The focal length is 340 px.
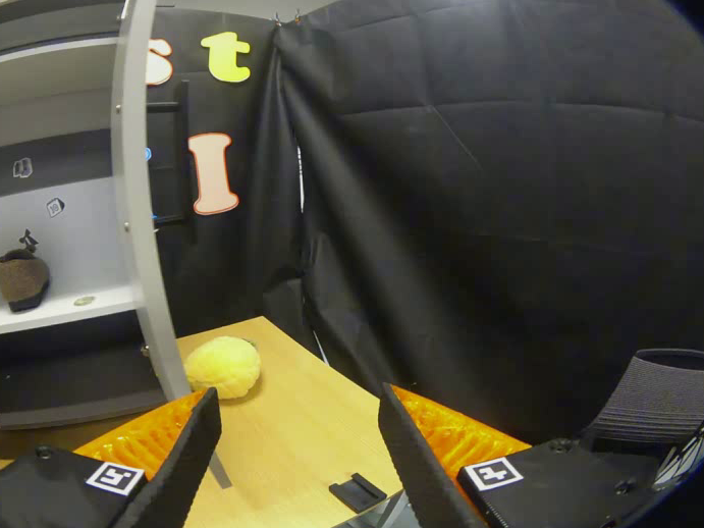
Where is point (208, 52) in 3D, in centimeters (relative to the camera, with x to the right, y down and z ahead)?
(-45.8, -83.9, 82.2)

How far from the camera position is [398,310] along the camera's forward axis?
3.053ft

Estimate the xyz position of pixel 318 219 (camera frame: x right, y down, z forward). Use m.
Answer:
(-0.117, -0.177, 1.135)

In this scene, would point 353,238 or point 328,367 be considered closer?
point 328,367

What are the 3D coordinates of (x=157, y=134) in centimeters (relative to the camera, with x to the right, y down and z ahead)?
(-56.4, -44.6, 77.2)

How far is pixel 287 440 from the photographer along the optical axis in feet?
1.678

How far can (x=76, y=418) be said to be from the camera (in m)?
0.308

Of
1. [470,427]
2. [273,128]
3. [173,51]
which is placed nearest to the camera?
[470,427]

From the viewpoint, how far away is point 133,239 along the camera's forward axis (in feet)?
0.538

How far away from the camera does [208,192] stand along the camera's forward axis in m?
0.943

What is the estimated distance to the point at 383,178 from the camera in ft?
2.901

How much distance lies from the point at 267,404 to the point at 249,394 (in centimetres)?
5.4

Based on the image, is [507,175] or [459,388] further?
[459,388]

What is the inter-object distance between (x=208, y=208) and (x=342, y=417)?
0.797 metres

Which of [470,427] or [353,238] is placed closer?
[470,427]

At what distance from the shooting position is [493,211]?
2.320 ft

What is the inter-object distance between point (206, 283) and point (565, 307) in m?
1.043

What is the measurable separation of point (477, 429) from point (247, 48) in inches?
53.23

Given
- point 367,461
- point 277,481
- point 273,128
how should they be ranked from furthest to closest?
point 273,128
point 367,461
point 277,481

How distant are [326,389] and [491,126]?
774mm

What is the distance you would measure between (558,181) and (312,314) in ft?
3.010

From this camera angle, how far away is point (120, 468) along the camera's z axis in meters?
0.054

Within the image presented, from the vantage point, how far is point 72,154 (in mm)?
447
